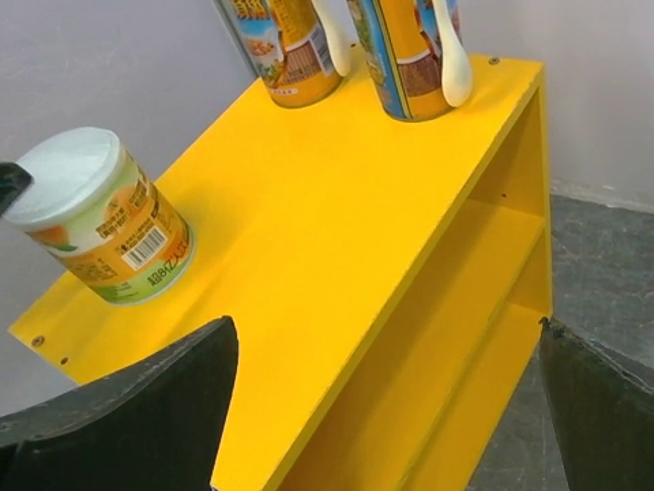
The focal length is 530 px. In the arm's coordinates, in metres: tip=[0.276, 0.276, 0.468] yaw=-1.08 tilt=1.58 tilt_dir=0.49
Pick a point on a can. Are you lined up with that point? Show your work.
Can: at (90, 207)
Going straight down, the gripper lands at: (452, 467)
Error right in the picture ≈ -0.172 m
Error up in the picture ≈ 0.125 m
Picture right, in the arm's axes = (cos(yaw), sin(yaw)) = (cos(-1.08), sin(-1.08)) = (0.471, -0.882)
Picture up, in the arm's axes = (-sin(yaw), cos(yaw)) = (0.882, 0.471)
Move = error right * picture right + error up * picture up = -0.172 * (0.471, -0.882) + 0.125 * (0.882, 0.471) = (0.029, 0.211) m
Target = tip + move = (0.276, 0.276) + (0.029, 0.211) = (0.305, 0.487) m
Length of the move = sqrt(0.029^2 + 0.211^2) = 0.213 m
Lined up (within 0.02 m)? 0.213 >= 0.02, so no
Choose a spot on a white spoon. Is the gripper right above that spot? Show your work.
White spoon: at (457, 82)
Going straight down, the gripper lands at: (452, 467)
Error right in the picture ≈ 0.026 m
Error up in the picture ≈ 0.232 m
Picture right, in the arm's axes = (cos(yaw), sin(yaw)) = (cos(-1.08), sin(-1.08)) = (0.471, -0.882)
Picture up, in the arm's axes = (-sin(yaw), cos(yaw)) = (0.882, 0.471)
Move = error right * picture right + error up * picture up = 0.026 * (0.471, -0.882) + 0.232 * (0.882, 0.471) = (0.217, 0.086) m
Target = tip + move = (0.276, 0.276) + (0.217, 0.086) = (0.493, 0.362) m
Length of the move = sqrt(0.217^2 + 0.086^2) = 0.233 m
Lined up (within 0.02 m)? 0.233 >= 0.02, so no
